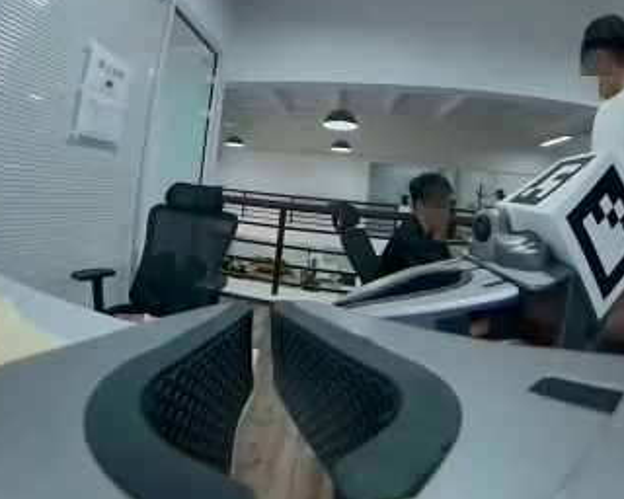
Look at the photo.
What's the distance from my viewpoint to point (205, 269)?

I'd say 140.9 centimetres.

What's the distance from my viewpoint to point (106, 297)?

I'd say 145.0 centimetres.

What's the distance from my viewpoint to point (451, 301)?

I'd say 15.5 centimetres.

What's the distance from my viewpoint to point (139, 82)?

I'd say 129.5 centimetres.

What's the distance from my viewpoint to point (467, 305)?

I'd say 15.0 centimetres.

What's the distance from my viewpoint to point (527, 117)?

I'd say 406.3 centimetres.

